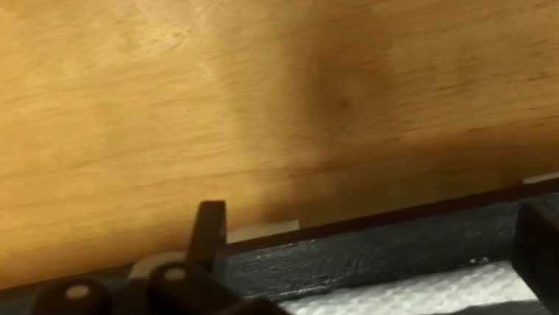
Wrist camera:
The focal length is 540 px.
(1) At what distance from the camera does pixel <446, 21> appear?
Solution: 25.4 centimeters.
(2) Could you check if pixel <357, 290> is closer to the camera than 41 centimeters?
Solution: Yes.
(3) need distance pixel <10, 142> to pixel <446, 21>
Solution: 22.9 centimeters.
